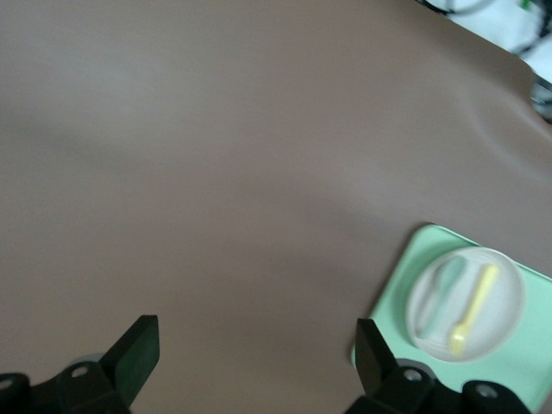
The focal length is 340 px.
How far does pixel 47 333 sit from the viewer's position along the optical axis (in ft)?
1.539

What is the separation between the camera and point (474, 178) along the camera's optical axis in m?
0.511

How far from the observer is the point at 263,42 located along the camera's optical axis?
1.430 ft

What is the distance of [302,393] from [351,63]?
1.675 feet

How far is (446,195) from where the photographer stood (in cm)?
51.0

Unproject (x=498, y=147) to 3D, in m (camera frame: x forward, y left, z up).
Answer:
(0.506, -0.336, 0.097)

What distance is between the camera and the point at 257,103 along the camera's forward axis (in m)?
0.449

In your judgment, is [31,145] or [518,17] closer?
[31,145]

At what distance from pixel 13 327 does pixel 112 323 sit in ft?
0.429

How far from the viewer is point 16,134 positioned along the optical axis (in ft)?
1.371

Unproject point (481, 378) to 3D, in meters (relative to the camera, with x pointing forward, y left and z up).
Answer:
(0.578, -0.354, -0.292)

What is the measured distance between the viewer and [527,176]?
522 millimetres

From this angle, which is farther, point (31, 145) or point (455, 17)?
point (455, 17)

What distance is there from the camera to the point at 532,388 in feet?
1.960

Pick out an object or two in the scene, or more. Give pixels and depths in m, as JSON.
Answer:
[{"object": "fork", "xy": [473, 309], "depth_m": 0.528}, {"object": "plate", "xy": [504, 315], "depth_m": 0.540}]

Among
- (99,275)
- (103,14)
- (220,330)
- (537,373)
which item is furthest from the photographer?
(537,373)

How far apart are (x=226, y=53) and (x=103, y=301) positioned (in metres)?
0.381

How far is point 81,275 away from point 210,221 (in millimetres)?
193
